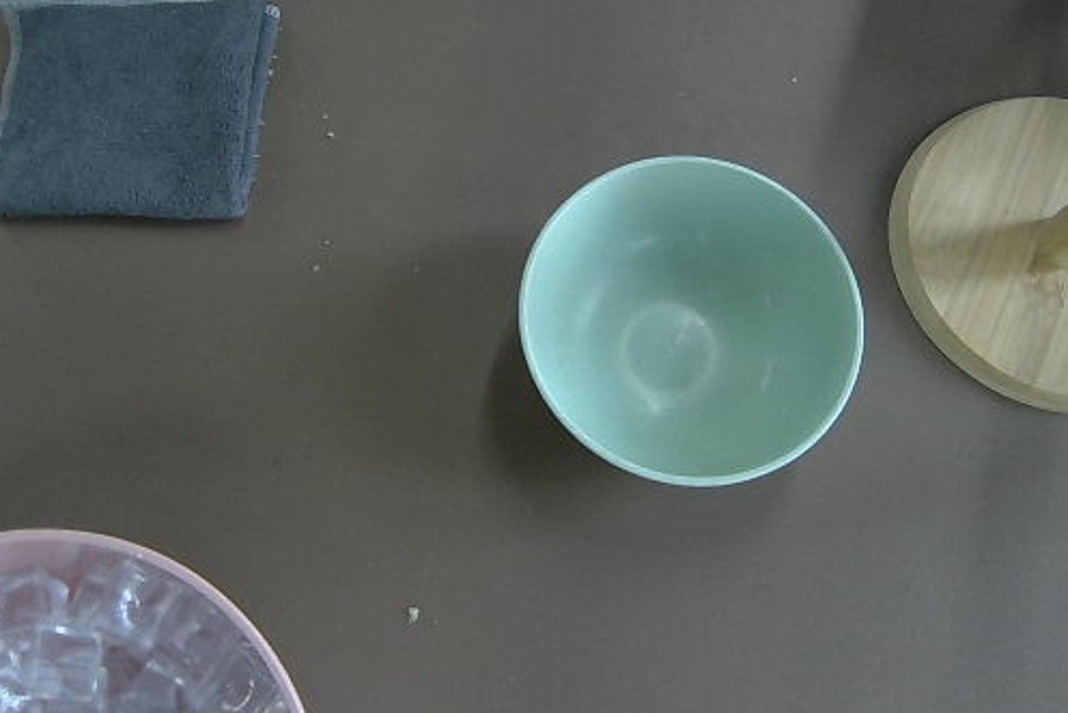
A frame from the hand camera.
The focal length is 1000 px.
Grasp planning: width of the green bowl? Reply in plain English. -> The breadth of the green bowl is about 13.3 cm.
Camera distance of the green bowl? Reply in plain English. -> In camera coordinates, the green bowl has a depth of 43.8 cm.
